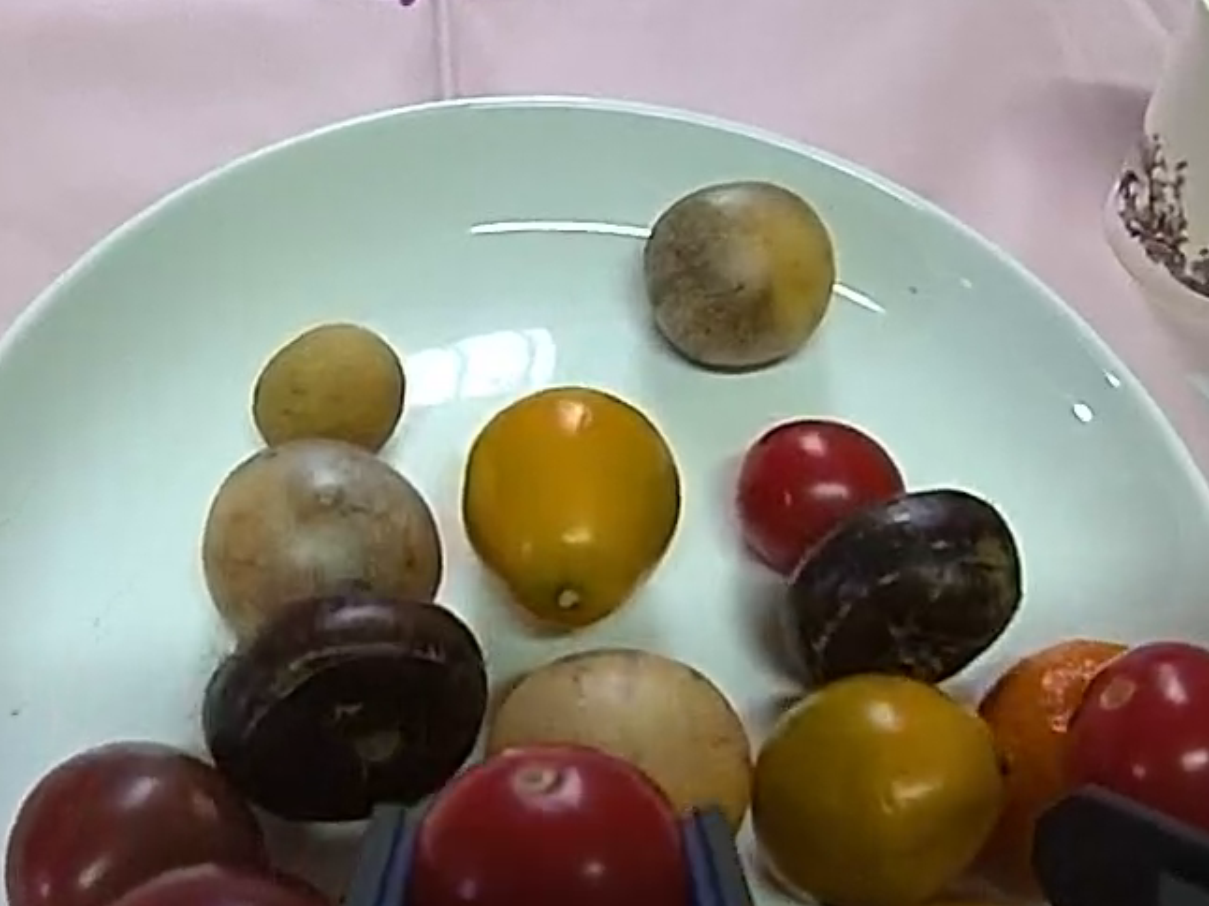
In the camera image, is it false that the red tomato at pixel (547, 880) isn't on the small round tan fruit at pixel (734, 255)'s right? no
Seen from the camera, does reaching the red tomato at pixel (547, 880) from its right put the hand between the small round tan fruit at pixel (734, 255) and the red tomato at pixel (547, 880)? yes
The white plate at pixel (38, 618) would linger in the frame longest under a pan in which direction, left or right? left
Say the white plate at pixel (38, 618) is blown rightward. Does it drift toward the middle or the edge of the image? the middle
